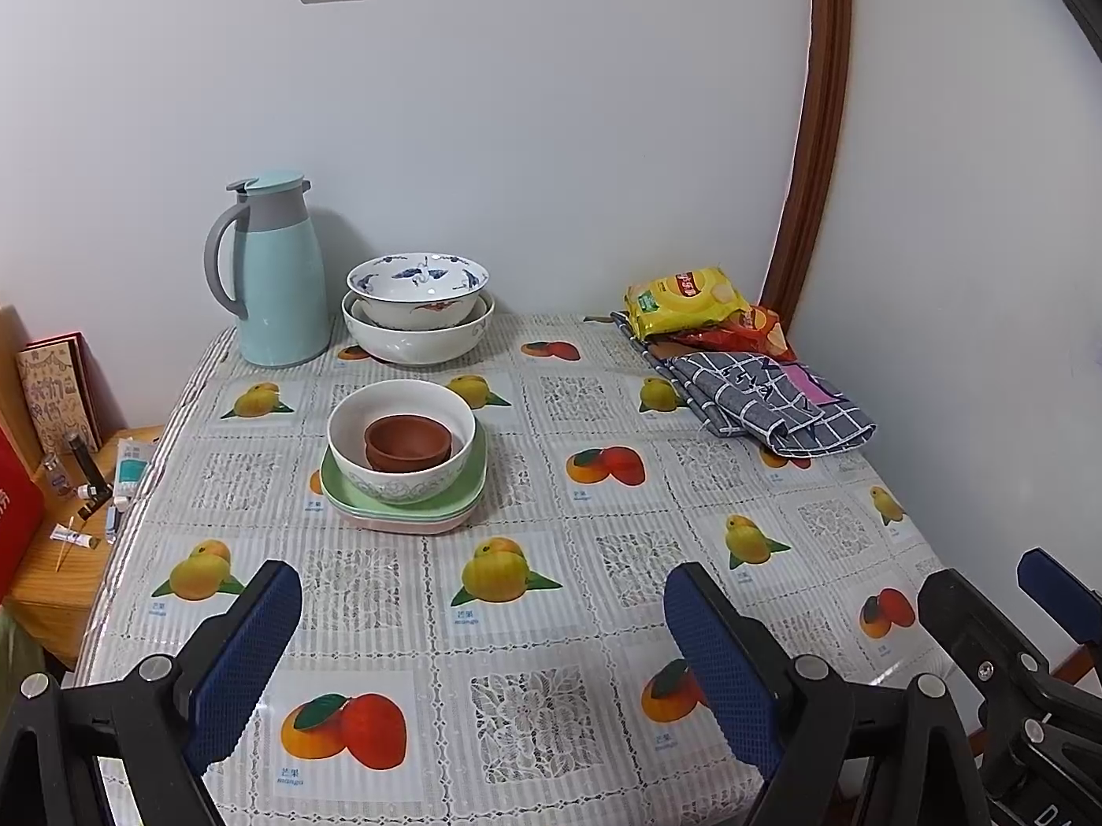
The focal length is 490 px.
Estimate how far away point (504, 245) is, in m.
0.684
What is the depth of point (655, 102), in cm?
57.1
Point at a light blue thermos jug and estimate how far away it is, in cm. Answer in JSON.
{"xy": [269, 272], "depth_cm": 50.7}
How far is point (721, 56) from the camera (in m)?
0.518
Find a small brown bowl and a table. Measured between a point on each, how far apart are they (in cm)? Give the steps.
Small brown bowl: at (409, 443), depth ≈ 40.3 cm
Table: at (647, 557), depth ≈ 39.2 cm
Difference in the image plane ≈ 22.6 cm
Depth difference = 40.3 − 39.2 = 1.1 cm
Total distance = √(difference in the image plane² + depth difference²) = √(22.6² + 1.1²) = 22.6 cm
